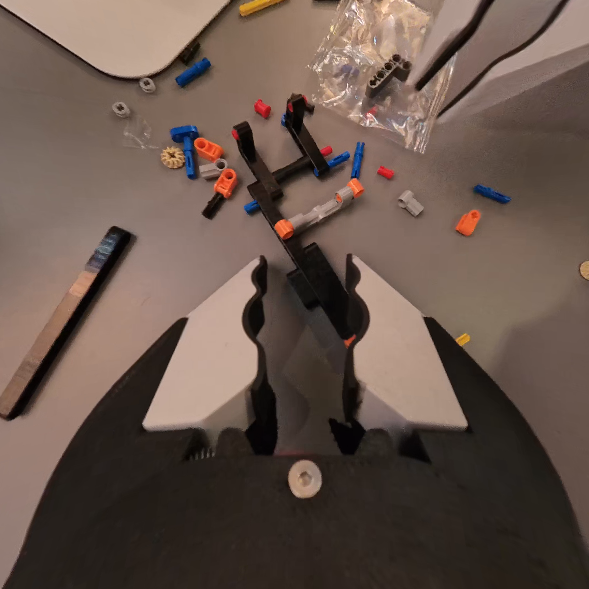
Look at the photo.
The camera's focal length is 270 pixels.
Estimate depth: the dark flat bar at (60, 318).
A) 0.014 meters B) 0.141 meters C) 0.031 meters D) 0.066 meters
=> B)
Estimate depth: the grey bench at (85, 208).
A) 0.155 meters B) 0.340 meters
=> A)
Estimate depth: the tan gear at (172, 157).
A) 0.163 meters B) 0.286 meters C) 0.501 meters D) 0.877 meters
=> A)
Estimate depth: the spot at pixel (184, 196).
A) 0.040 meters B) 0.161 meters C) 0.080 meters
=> B)
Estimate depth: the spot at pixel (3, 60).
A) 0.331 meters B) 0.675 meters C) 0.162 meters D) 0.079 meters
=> C)
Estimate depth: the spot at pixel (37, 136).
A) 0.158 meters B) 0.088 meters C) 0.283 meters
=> A)
